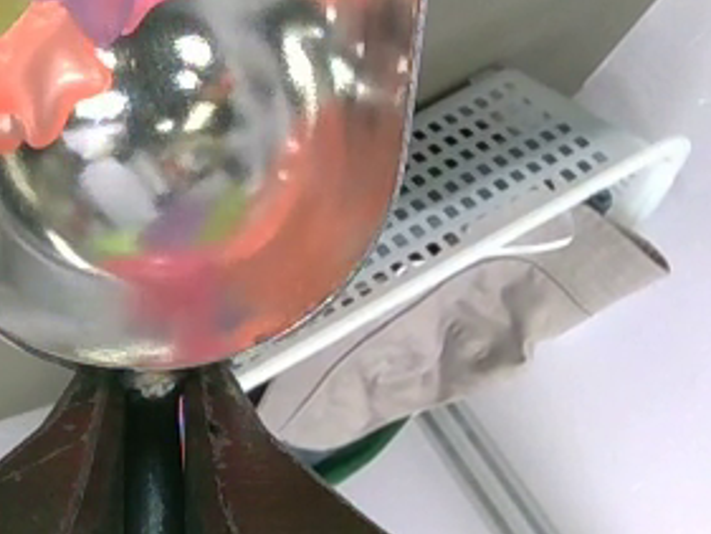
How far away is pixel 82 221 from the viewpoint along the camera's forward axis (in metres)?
0.108

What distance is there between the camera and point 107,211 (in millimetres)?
108

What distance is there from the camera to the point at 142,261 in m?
0.112

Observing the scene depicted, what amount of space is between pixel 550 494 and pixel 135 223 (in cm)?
74.2

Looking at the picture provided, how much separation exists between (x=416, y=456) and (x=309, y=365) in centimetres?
28.5

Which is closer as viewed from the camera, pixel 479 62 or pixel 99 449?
pixel 99 449

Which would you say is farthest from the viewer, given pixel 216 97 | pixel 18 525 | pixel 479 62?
pixel 479 62

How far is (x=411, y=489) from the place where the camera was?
790 mm

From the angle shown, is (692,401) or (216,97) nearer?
(216,97)

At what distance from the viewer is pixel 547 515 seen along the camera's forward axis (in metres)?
0.811

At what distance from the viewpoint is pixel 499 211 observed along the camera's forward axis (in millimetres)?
516

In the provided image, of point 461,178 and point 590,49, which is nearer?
point 461,178

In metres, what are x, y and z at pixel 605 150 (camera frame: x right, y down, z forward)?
(0.127, -0.061, 0.539)

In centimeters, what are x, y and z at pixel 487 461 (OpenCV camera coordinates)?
(10.1, 15.4, 82.1)

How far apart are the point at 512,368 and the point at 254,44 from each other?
576 millimetres

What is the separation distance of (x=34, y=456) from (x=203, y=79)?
0.044 meters

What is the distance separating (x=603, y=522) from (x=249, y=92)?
72.7cm

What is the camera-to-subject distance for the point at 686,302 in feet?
2.284

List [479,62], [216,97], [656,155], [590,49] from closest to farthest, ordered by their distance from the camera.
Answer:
[216,97], [656,155], [479,62], [590,49]

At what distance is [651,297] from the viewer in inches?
28.02

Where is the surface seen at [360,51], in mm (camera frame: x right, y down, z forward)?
(0, -25, 115)

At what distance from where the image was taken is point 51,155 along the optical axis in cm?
10.5

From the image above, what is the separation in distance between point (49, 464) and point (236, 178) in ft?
0.127
